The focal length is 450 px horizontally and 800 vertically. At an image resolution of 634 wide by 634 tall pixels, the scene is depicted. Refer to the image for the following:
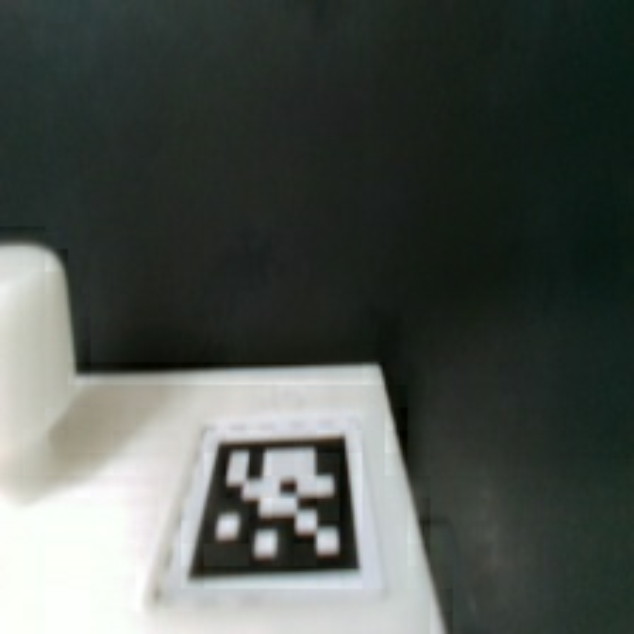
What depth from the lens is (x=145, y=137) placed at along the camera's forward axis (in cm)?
8.4

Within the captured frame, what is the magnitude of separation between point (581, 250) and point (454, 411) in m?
0.03

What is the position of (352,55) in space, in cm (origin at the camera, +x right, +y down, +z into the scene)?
(0.6, -2.7, 8.3)

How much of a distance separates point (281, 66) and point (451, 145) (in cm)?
3.3

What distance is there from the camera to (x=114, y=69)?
0.268 ft

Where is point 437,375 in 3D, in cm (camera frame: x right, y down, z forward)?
(2.4, 0.7, 9.3)

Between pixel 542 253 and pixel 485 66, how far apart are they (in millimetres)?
24

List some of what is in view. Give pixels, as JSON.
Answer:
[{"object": "blurred tag", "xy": [278, 505]}]

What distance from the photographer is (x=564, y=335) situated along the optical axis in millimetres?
93

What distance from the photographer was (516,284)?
0.09 m

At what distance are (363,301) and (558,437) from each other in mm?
46

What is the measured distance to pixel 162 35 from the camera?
0.08 m

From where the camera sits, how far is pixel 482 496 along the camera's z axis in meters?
0.10

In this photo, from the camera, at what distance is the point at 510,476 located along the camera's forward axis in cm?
9.8

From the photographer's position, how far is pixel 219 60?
0.269 feet

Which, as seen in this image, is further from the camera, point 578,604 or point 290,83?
point 578,604
